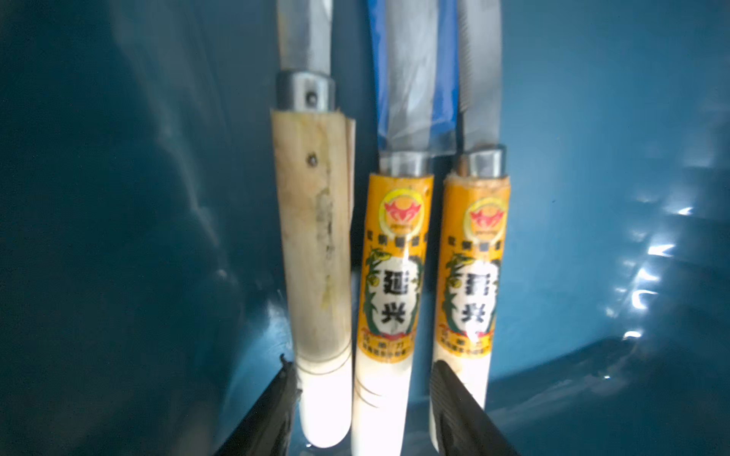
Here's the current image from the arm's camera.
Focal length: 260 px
### For the grey blade located at (302, 16), what's the left/right correction for the gripper (centimeters)?
left 1.6 cm

### by how far is the grey blade located at (302, 16) above or below the gripper axis in the wrist cam image
Give it in centimeters.
up 10.3 cm

### How far forward of the tool tip is the grey blade located at (302, 16), along the tool axis (centimeters)?
1.8 cm

